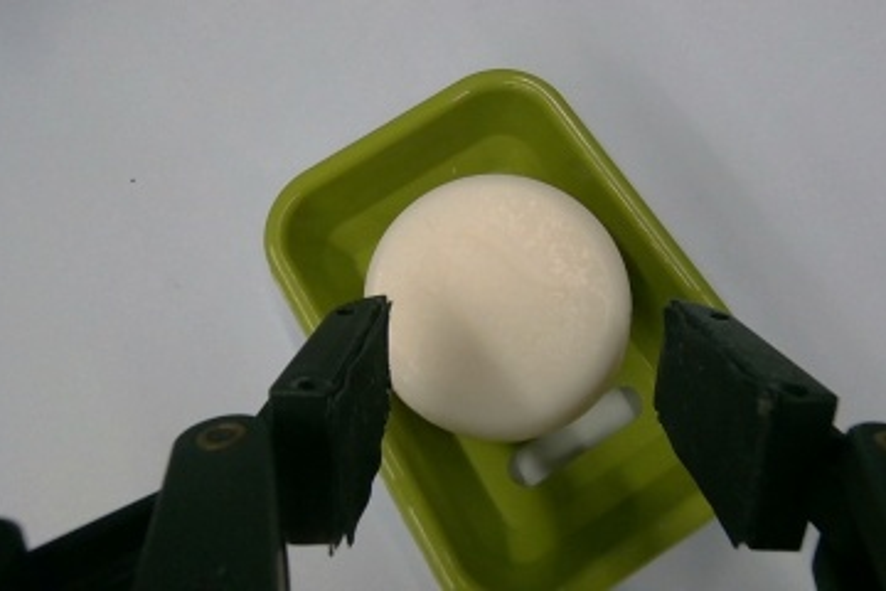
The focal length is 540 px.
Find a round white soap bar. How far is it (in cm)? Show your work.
Pixel: (495, 269)
Edges: (465, 178), (540, 433)
Span in pixels = √((540 − 465)² + (433 − 178)²) = 266 px
Physical span ≈ 6.3 cm
Depth = focal length × physical span / span in pixels = 540 × 6.3 / 266 = 12.8 cm
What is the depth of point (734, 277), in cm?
16.6
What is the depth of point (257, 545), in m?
0.049
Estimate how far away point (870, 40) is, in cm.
18.2
